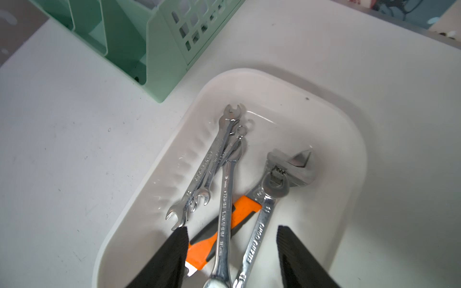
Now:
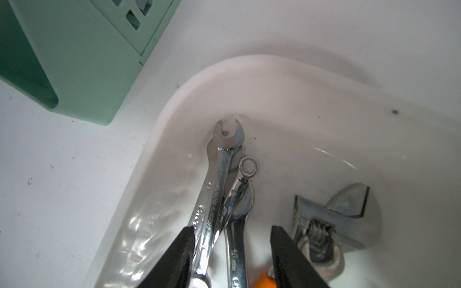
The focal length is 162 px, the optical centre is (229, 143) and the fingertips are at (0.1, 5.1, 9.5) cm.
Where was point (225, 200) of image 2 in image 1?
[225, 150]
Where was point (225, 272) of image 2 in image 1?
[219, 193]
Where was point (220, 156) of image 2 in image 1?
[226, 124]
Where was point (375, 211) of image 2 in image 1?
[311, 164]
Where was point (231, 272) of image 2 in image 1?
[223, 189]
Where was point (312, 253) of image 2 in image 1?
[272, 184]
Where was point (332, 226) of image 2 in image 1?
[286, 171]
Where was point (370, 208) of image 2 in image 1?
[309, 163]
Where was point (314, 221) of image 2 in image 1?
[276, 167]
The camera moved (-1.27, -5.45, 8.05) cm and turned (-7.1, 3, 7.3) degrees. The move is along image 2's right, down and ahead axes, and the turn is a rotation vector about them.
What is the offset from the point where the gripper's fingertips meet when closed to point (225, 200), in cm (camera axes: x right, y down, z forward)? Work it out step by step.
Same point in image 1: (225, 150)
Lens distortion: small
Without the rotation = (225, 150) rotated by (7.1, -3, -7.3) degrees = (216, 131)
Shift in y = 131 - 200 = -69 px
Pixels from centre = 131 - 143 = -12 px
Depth = (focal length × move down - pixels from centre × move ahead) / shift = (162 × (-5.45) - (-12) × 8.05) / (-69) = (-882.9 - (-96.6)) / (-69) = -786.3 / (-69) = 11.4 cm
Right of the camera ≈ -0.3 cm
Down from the camera ≈ 3.8 cm
Offset = (right, down, depth) - fingertips = (-0.3, 3.8, 11.4) - (0.1, 5.1, 9.5) = (-0.4, -1.3, 1.9) cm
Would the fingertips close on that exact spot? no
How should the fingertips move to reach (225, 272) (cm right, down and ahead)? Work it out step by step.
Same point in image 1: (219, 193)
Lens distortion: small
Without the rotation = (219, 193) rotated by (7.1, -3, -7.3) degrees = (216, 173)
Shift in y = 173 - 272 = -99 px
Pixels from centre = 173 - 143 = 30 px
Depth = (focal length × move down - pixels from centre × move ahead) / shift = (162 × (-5.45) - 30 × 8.05) / (-99) = (-882.9 - 241.5) / (-99) = -1124.4 / (-99) = 11.4 cm
Right of the camera ≈ -0.3 cm
Down from the camera ≈ 8.5 cm
Offset = (right, down, depth) - fingertips = (-0.3, 8.5, 11.4) - (0.1, 5.1, 9.5) = (-0.4, 3.4, 1.9) cm
Would the fingertips close on that exact spot? no
